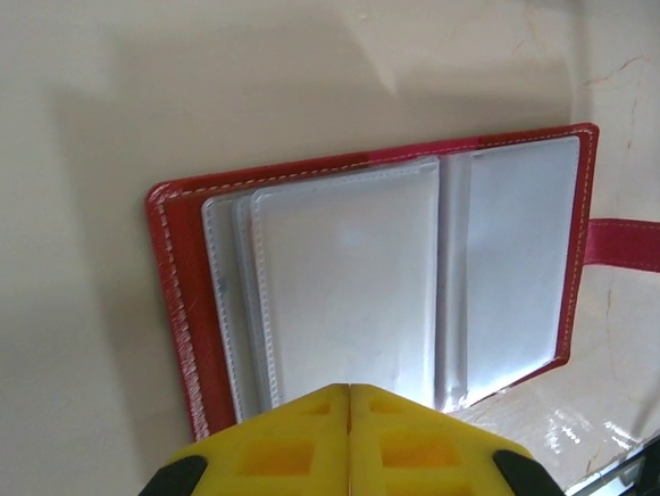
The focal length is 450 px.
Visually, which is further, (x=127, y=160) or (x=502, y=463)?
(x=127, y=160)

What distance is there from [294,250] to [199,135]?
35mm

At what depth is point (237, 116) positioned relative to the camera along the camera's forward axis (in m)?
0.106

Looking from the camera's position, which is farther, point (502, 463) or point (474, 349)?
point (474, 349)

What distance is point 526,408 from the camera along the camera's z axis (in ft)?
0.669

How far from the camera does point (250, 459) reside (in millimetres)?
70

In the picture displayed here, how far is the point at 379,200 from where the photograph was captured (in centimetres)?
12.1

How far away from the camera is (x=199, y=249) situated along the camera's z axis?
106 millimetres

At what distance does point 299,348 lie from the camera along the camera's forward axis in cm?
12.2

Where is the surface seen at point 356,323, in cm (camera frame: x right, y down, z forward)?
(0.8, 2.2, 12.9)

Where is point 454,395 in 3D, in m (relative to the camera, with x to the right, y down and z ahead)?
(0.045, 0.053, 0.160)

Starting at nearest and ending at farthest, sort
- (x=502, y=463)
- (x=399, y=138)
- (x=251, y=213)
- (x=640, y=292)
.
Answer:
(x=502, y=463)
(x=251, y=213)
(x=399, y=138)
(x=640, y=292)

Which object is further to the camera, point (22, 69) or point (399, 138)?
point (399, 138)

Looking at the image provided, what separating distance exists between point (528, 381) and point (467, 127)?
0.123 meters

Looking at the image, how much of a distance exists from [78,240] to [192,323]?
0.104 ft

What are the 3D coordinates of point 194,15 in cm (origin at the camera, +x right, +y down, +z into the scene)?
(-2.9, -5.0, 9.5)

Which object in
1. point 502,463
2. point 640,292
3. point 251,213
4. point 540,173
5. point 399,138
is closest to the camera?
point 502,463

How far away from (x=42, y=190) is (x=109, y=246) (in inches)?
0.68

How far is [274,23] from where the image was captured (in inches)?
4.07

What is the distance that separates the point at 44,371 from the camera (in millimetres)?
102

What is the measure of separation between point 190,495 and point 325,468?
1.8 centimetres

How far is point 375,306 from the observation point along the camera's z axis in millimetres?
131

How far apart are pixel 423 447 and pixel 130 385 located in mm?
76
